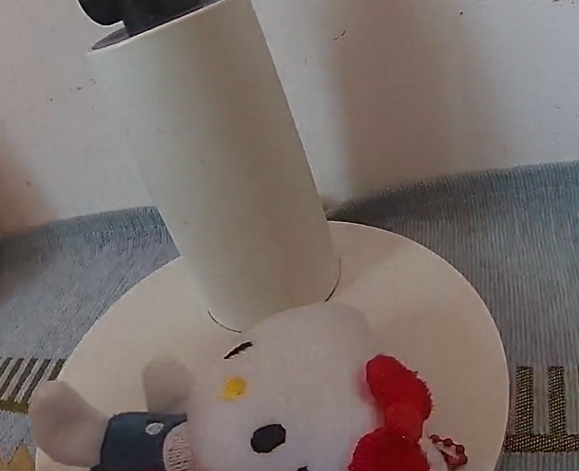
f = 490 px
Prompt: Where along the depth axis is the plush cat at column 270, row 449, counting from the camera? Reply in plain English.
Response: Depth: 0.081 m.

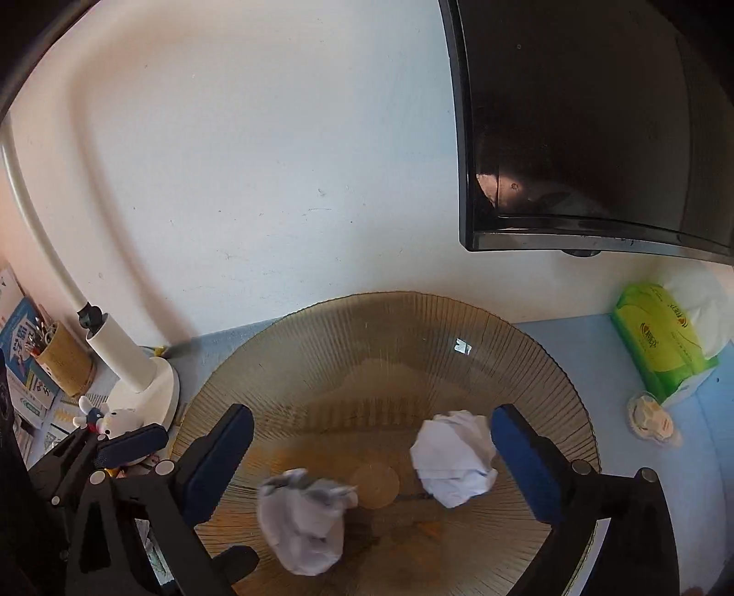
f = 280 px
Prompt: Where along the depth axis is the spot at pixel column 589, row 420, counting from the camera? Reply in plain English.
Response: Depth: 0.119 m.

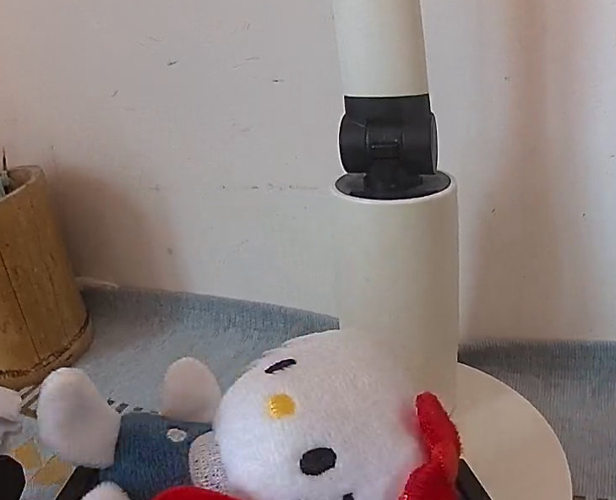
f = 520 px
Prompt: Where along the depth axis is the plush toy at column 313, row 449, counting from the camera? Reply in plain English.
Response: Depth: 0.088 m.

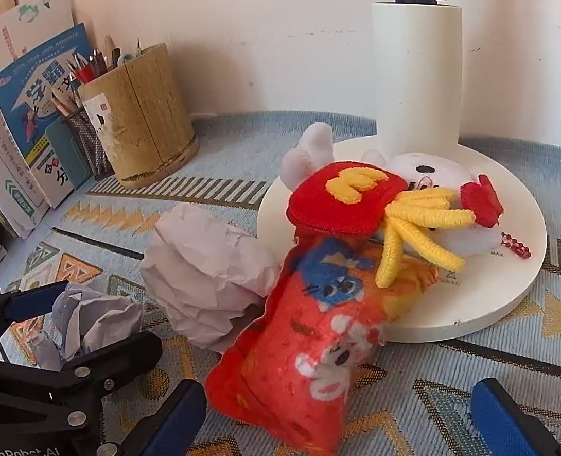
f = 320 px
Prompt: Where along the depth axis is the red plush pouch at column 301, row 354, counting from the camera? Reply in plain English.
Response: Depth: 0.092 m.

